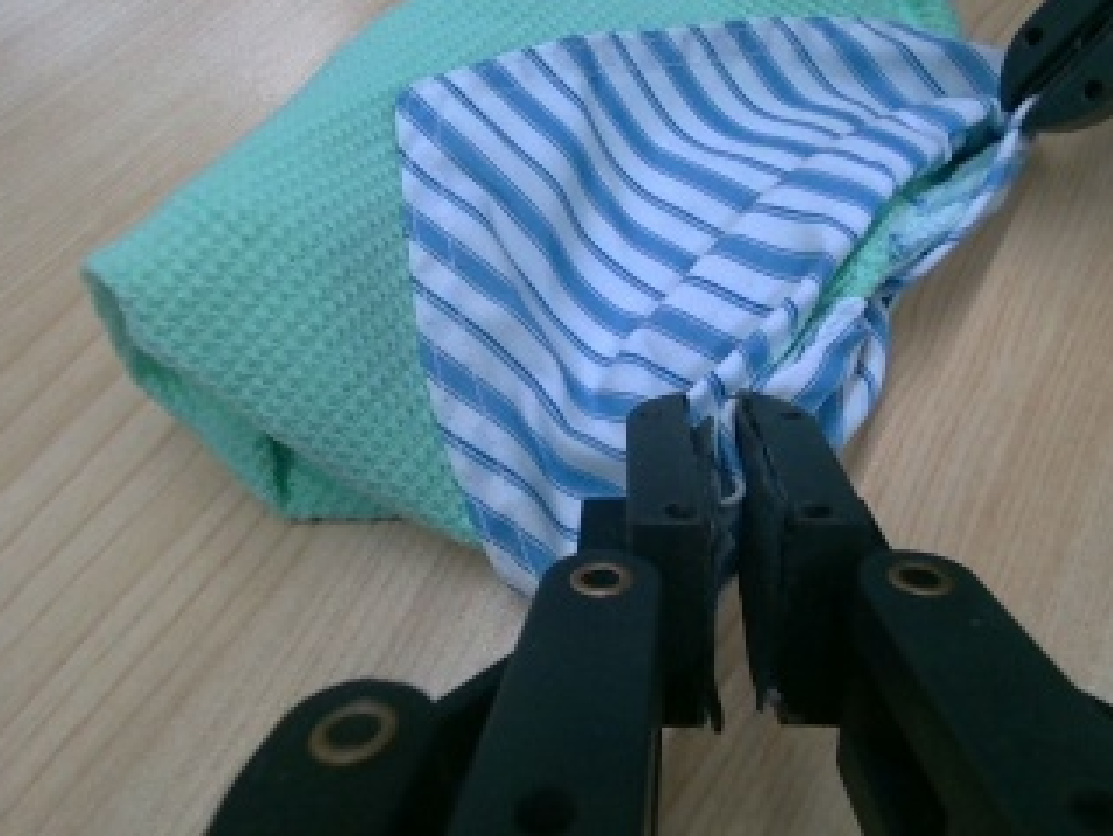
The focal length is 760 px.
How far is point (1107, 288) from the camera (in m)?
0.144
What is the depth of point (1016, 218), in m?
0.152
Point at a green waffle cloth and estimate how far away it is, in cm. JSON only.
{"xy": [250, 285], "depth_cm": 9.8}
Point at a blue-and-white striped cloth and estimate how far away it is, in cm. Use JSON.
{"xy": [656, 173], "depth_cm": 14.4}
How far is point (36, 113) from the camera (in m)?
0.178
